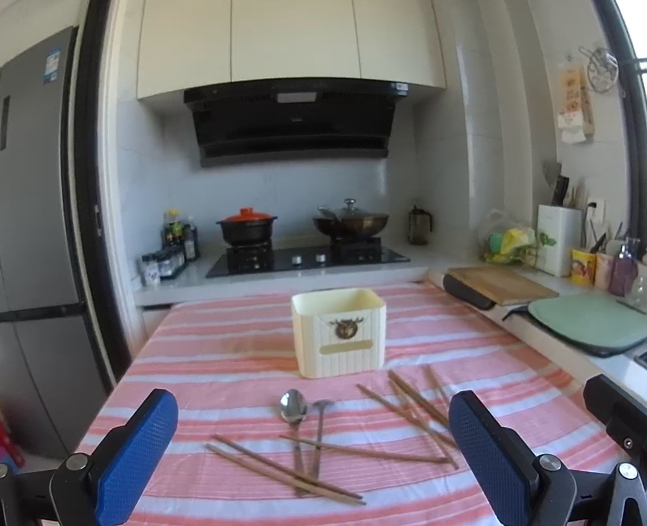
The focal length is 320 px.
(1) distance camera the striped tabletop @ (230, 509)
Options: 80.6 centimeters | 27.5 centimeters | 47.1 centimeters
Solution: 27.5 centimeters
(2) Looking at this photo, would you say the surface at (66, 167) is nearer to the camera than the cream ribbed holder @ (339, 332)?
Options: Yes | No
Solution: No
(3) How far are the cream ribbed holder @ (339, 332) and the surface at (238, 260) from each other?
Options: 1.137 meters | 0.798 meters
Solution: 0.798 meters
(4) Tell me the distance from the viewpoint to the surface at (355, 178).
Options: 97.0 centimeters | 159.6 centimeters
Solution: 159.6 centimeters
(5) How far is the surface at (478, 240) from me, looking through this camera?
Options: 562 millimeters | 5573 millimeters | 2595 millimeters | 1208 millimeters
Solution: 1208 millimeters
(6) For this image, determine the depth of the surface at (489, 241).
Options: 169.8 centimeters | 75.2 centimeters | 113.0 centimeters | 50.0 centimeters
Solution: 113.0 centimeters
